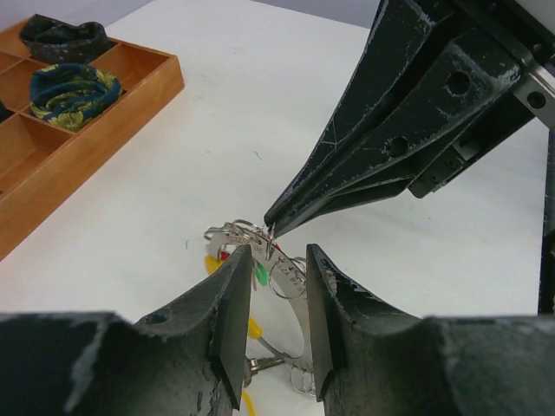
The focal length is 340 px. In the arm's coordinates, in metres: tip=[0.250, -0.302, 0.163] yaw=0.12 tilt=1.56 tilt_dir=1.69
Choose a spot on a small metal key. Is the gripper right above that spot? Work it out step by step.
Small metal key: at (253, 364)
Going straight down, the gripper lands at: (283, 350)
Gap right in the image ~ -0.022 m
Gap up in the image ~ -0.010 m
Image right, in the arm's axes = (cos(yaw), sin(yaw)) = (cos(0.12), sin(0.12)) = (0.993, 0.120)
Image up, in the arm's axes = (-sin(yaw), cos(yaw)) = (-0.120, 0.993)
Move = gap right * image right + gap up * image up = -0.022 * (0.993, 0.120) + (-0.010) * (-0.120, 0.993) = (-0.021, -0.013) m
New position = tip + move = (0.250, -0.302) + (-0.021, -0.013) = (0.229, -0.315) m
Length of the move = sqrt((-0.021)**2 + (-0.013)**2) = 0.025 m
Lined up (within 0.02 m)? 0.025 >= 0.02, so no
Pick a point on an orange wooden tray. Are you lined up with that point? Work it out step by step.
Orange wooden tray: at (47, 160)
Going straight down, the gripper lands at: (283, 350)
Gap right in the image ~ -0.220 m
Gap up in the image ~ 0.157 m
Image right, in the arm's axes = (cos(yaw), sin(yaw)) = (cos(0.12), sin(0.12)) = (0.993, 0.120)
Image up, in the arm's axes = (-sin(yaw), cos(yaw)) = (-0.120, 0.993)
Move = gap right * image right + gap up * image up = -0.220 * (0.993, 0.120) + 0.157 * (-0.120, 0.993) = (-0.237, 0.130) m
New position = tip + move = (0.250, -0.302) + (-0.237, 0.130) = (0.013, -0.172) m
Length of the move = sqrt((-0.237)**2 + 0.130**2) = 0.270 m
Lined up (within 0.02 m)? 0.270 >= 0.02, so no
